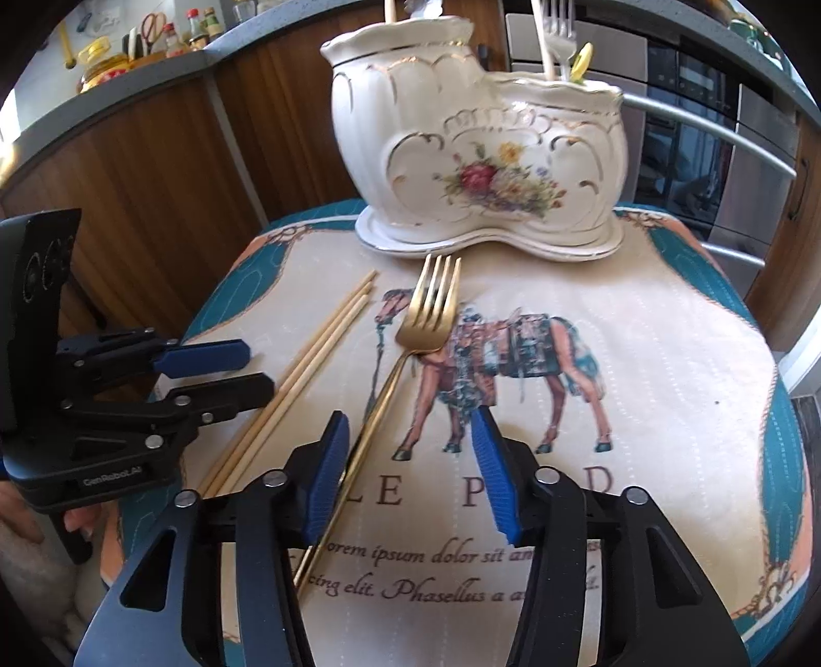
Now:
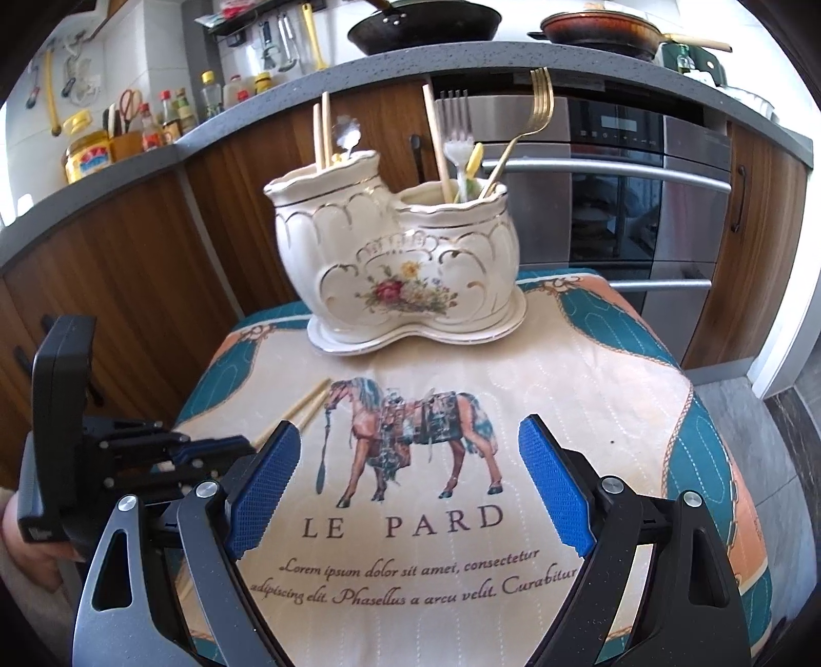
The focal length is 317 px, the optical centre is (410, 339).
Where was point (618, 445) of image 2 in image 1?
[722, 407]
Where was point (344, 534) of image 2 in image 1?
[403, 500]
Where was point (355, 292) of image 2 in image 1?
[434, 173]
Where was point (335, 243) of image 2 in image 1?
[416, 107]
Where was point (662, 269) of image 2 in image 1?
[720, 236]
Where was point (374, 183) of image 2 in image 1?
[465, 51]
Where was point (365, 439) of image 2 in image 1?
[433, 366]
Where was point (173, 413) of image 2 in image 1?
[181, 330]
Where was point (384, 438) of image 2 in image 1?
[460, 366]
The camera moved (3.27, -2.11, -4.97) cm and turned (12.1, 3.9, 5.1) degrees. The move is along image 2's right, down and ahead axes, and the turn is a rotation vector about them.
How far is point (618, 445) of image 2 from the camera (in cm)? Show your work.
In image 1: (722, 407)
Lens distortion: too large to triangulate
Depth ≈ 15.2 cm
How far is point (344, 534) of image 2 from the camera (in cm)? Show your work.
In image 1: (403, 500)
Lens distortion: too large to triangulate
Depth ≈ 14.7 cm
